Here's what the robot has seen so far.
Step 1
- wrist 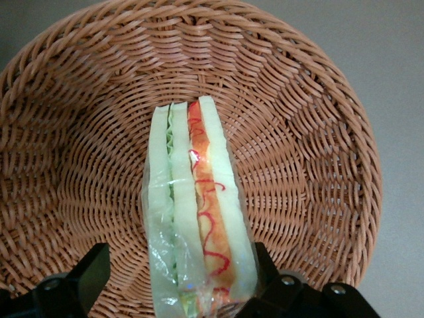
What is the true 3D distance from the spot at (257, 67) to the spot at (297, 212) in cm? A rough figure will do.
13 cm.
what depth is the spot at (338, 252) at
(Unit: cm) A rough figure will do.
20 cm.
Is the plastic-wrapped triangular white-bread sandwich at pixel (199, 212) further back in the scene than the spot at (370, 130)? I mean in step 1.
No.
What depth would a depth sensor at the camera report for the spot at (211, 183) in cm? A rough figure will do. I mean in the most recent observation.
14 cm.
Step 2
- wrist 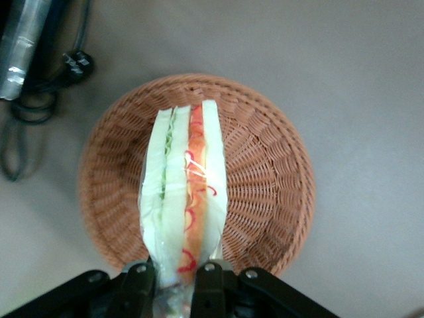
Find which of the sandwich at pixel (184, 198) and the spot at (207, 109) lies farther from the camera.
The spot at (207, 109).
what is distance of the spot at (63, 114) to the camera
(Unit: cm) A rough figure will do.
37 cm.
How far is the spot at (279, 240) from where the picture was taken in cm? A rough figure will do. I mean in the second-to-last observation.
23 cm.
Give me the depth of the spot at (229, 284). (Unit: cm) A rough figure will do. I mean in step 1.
12 cm.
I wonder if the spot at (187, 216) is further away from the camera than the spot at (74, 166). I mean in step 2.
No.
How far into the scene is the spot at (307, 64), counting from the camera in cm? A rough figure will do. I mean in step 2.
33 cm.
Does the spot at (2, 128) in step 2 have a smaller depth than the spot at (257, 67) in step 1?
No.
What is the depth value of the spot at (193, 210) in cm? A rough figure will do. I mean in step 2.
13 cm.
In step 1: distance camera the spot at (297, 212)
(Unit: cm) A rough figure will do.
23 cm.
